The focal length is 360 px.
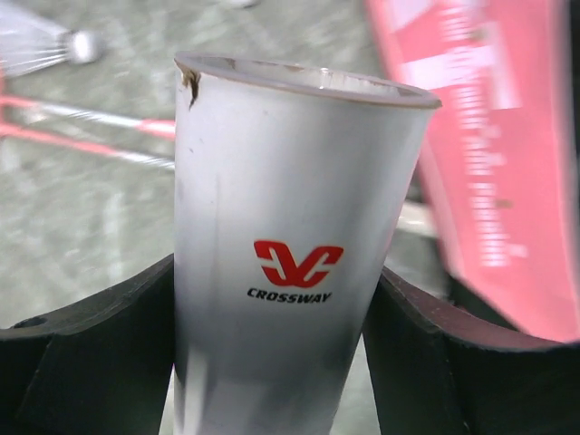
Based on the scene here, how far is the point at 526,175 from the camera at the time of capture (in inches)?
11.80

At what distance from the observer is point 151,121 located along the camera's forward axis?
313 millimetres

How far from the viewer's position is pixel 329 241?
8.5 cm

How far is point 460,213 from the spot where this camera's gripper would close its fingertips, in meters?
0.195

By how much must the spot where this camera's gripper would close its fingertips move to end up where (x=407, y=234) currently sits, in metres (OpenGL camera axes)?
(0.113, 0.005, -0.171)

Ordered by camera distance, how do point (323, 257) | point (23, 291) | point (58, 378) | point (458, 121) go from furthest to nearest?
point (23, 291) > point (458, 121) > point (323, 257) > point (58, 378)

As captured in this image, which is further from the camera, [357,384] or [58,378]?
[357,384]

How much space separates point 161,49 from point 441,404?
0.369m

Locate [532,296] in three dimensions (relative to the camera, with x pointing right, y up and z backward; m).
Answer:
(0.191, -0.060, -0.275)

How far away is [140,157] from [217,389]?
272mm

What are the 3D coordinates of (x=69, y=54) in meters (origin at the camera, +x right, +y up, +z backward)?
(-0.202, 0.152, -0.323)

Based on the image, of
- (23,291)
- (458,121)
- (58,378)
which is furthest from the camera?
(23,291)

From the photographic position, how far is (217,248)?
87mm

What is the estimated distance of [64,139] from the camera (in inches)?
13.00

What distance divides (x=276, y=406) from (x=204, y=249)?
0.051 m

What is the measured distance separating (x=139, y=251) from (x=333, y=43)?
268 mm

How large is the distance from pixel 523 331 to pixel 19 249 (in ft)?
1.422

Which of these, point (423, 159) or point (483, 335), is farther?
point (423, 159)

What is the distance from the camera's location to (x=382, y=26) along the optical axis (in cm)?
31.0

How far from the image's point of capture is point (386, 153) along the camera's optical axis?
0.260ft

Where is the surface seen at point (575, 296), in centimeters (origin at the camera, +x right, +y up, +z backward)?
(23.1, -6.2, -28.3)

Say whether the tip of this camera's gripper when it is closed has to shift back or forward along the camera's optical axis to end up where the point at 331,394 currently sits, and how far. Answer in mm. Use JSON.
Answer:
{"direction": "back", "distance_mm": 39}

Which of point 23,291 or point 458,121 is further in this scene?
point 23,291

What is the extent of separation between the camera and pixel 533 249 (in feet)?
0.933

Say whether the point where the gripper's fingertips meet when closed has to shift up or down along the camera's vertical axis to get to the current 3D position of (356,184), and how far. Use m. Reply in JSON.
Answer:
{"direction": "up", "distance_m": 0.026}

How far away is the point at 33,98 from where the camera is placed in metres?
0.335
